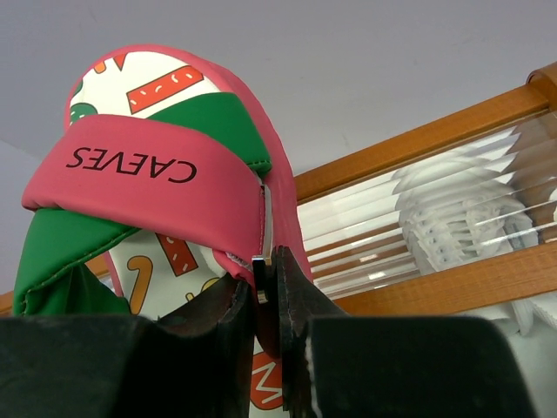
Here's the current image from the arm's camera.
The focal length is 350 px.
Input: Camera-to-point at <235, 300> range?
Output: 8.8 centimeters
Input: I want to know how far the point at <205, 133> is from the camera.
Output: 13.6 centimeters
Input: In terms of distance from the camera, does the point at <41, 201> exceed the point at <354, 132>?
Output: no
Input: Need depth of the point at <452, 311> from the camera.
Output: 15.6 centimeters
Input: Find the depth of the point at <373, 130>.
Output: 46.5 centimeters
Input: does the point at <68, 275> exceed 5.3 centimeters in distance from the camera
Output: yes
